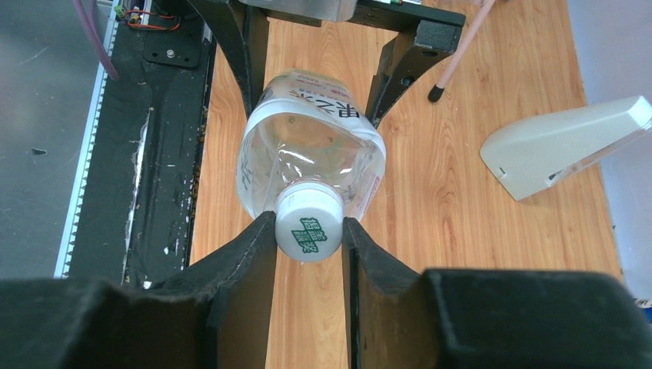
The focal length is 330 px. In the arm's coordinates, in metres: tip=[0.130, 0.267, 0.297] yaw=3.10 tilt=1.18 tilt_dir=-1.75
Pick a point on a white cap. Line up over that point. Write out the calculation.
White cap: at (309, 231)
Going straight down, the gripper lands at: (309, 222)
Error right in the picture ≈ -0.002 m
Error up in the picture ≈ -0.005 m
Picture right, in the arm's axes = (cos(yaw), sin(yaw)) = (cos(3.10), sin(3.10)) = (-0.999, 0.042)
Picture up, in the arm's axes = (-sin(yaw), cos(yaw)) = (-0.042, -0.999)
Move = error right × picture right + error up × picture up = -0.002 × (-0.999, 0.042) + (-0.005) × (-0.042, -0.999) = (0.002, 0.005) m
Goal = tip + move = (0.130, 0.267) + (0.002, 0.005) = (0.132, 0.272) m
Length of the move = √(0.002² + 0.005²) = 0.005 m
Lined up already (within 0.02 m)? 0.005 < 0.02, so yes
